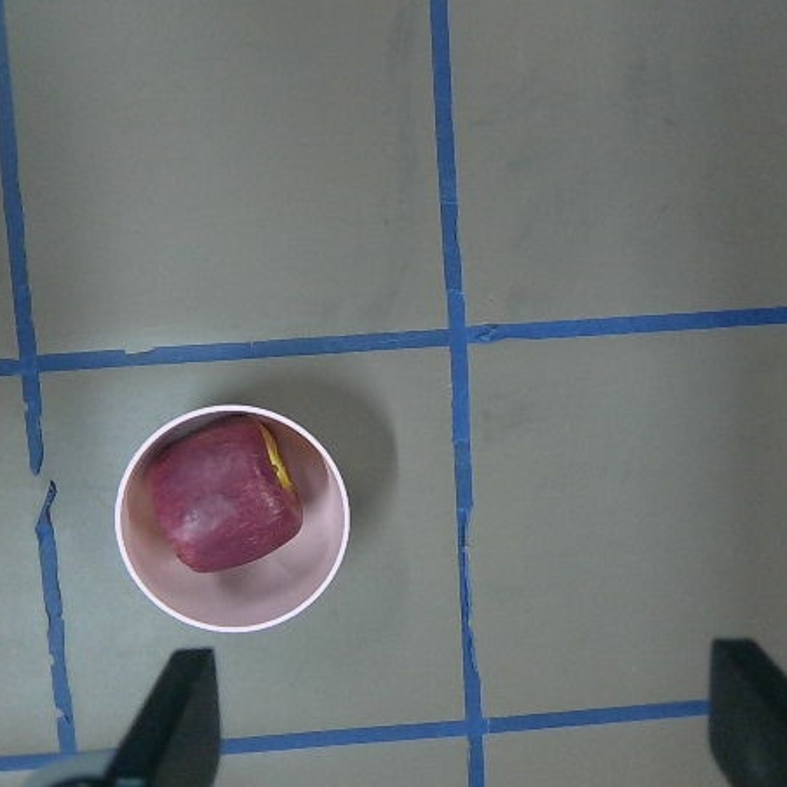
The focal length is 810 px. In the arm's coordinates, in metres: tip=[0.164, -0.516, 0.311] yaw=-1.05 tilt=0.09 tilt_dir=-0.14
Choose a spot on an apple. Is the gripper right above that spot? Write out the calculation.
Apple: pixel (223, 491)
Where the gripper would land: (396, 451)
Error right in the picture ≈ -0.089 m
Error up in the picture ≈ -0.009 m
Picture right, in the arm's axes = (cos(yaw), sin(yaw)) = (cos(-1.05), sin(-1.05)) = (0.498, -0.867)
Picture up, in the arm's axes = (-sin(yaw), cos(yaw)) = (0.867, 0.498)
Move = error right × picture right + error up × picture up = -0.089 × (0.498, -0.867) + (-0.009) × (0.867, 0.498) = (-0.052, 0.073) m
Goal = tip + move = (0.164, -0.516) + (-0.052, 0.073) = (0.112, -0.443) m
Length of the move = √((-0.052)² + 0.073²) = 0.090 m
Lined up (within 0.02 m)? 0.090 ≥ 0.02, so no
